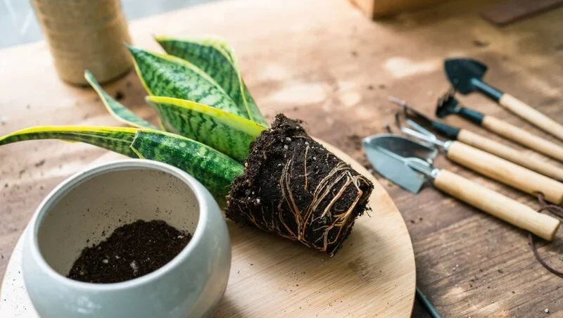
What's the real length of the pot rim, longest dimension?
11.0 cm.
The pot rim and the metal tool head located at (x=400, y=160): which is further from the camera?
The metal tool head.
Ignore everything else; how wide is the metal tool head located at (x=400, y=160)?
3.6 cm.
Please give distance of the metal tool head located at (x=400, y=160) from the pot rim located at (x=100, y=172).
24.2 cm.
